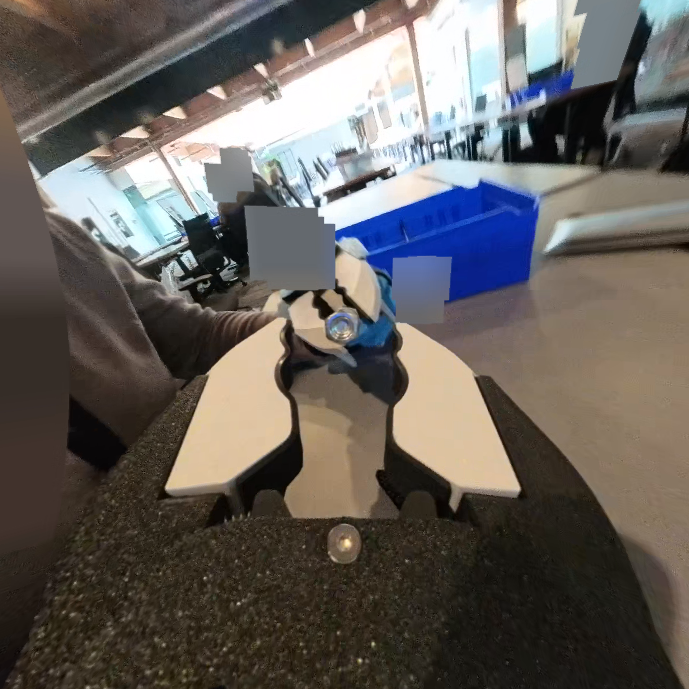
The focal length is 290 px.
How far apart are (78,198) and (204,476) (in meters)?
6.573

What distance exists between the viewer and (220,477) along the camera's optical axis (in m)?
0.063

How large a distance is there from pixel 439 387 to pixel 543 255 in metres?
0.434

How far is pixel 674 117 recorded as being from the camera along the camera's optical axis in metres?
3.281

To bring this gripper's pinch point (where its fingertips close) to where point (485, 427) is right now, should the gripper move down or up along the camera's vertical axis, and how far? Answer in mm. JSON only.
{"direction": "down", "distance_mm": 31}

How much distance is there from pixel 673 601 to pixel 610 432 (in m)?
0.091

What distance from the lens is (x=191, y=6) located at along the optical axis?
3379 millimetres

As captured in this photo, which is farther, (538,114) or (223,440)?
(538,114)

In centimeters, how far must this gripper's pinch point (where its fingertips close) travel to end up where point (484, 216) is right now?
27.0

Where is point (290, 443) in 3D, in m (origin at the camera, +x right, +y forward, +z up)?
(-0.013, 0.070, -0.024)

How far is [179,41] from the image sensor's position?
138.32 inches

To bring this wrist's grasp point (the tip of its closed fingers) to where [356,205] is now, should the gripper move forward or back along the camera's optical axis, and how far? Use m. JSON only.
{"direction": "forward", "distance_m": 1.209}

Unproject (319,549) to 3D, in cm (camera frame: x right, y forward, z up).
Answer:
(-0.4, 4.8, -3.4)

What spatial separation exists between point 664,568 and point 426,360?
167 mm

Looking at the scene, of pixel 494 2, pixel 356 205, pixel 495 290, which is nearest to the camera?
pixel 495 290

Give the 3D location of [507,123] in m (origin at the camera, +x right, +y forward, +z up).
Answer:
(1.575, 2.798, 2.141)

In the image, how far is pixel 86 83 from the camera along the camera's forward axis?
367.5cm

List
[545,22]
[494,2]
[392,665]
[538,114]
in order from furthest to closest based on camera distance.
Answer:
1. [545,22]
2. [494,2]
3. [538,114]
4. [392,665]

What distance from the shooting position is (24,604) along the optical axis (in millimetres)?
183

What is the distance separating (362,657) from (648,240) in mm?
484

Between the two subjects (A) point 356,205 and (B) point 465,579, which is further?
(A) point 356,205

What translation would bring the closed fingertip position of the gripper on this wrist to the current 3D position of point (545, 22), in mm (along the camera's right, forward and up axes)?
(3179, 4424, 5084)

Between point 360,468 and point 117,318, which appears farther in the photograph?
point 117,318

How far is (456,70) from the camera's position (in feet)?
15.775

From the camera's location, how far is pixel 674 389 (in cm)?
20.3

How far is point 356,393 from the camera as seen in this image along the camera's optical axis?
316 millimetres

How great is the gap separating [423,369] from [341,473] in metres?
0.182
